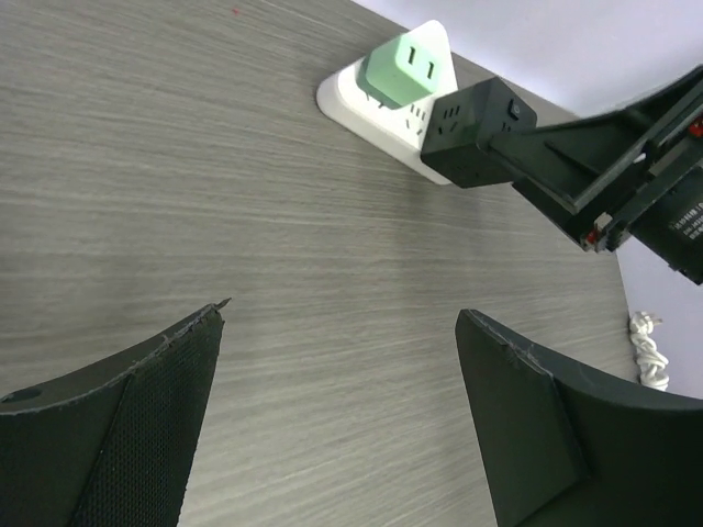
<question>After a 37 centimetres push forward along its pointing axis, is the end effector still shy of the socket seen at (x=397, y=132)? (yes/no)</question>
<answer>no</answer>
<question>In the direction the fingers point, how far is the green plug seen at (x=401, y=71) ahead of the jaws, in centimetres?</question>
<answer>19.3</answer>
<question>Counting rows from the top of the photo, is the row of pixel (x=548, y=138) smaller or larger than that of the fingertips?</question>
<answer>smaller</answer>
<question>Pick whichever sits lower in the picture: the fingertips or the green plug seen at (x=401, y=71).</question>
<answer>the fingertips</answer>
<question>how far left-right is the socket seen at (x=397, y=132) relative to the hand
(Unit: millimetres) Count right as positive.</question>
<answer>+39</answer>
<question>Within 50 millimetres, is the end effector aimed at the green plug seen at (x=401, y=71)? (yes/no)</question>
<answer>yes</answer>
